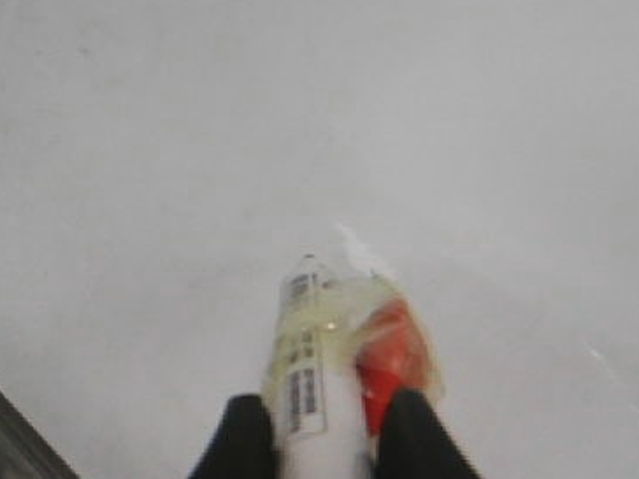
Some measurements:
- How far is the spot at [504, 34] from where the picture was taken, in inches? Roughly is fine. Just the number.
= 9
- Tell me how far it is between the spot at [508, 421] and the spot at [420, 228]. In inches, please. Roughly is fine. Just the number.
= 2
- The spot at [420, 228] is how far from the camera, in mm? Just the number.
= 226
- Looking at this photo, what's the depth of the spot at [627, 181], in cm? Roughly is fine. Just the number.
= 20
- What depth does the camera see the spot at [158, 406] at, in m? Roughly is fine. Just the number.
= 0.26
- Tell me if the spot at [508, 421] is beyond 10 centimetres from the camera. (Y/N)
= Y
